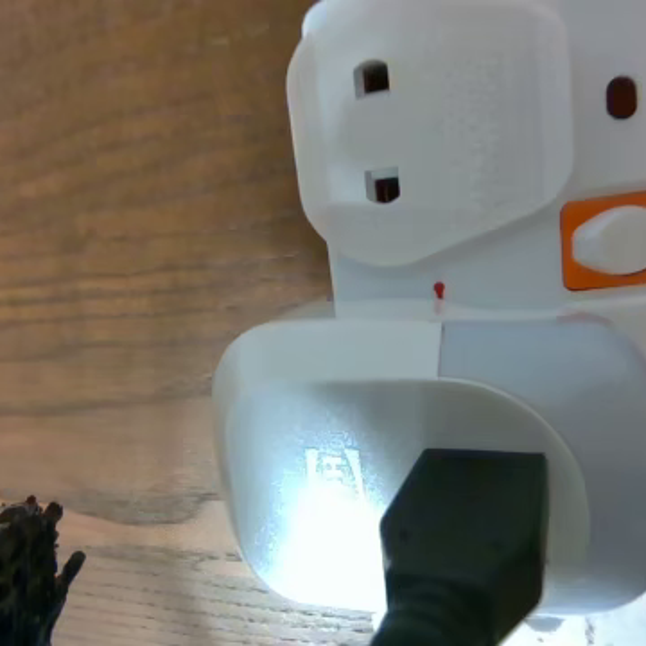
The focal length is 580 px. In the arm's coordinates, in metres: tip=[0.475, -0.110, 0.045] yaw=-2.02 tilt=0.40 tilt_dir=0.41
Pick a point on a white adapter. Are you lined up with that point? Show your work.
White adapter: pixel (496, 113)
Going straight down, the gripper lands at: (319, 534)
Error right in the picture ≈ 0.024 m
Error up in the picture ≈ 0.068 m
Picture right, in the arm's axes = (cos(yaw), sin(yaw)) = (cos(-2.02), sin(-2.02)) = (-0.434, -0.901)
Picture up, in the arm's axes = (-sin(yaw), cos(yaw)) = (0.901, -0.434)
Move = error right · picture right + error up · picture up = 0.024 · (-0.434, -0.901) + 0.068 · (0.901, -0.434) = (0.051, -0.051) m
Goal = tip + move = (0.475, -0.110) + (0.051, -0.051) = (0.526, -0.161) m
Distance to move = √(0.051² + (-0.051)²) = 0.072 m
Lined up (within 0.02 m)? 0.072 ≥ 0.02, so no
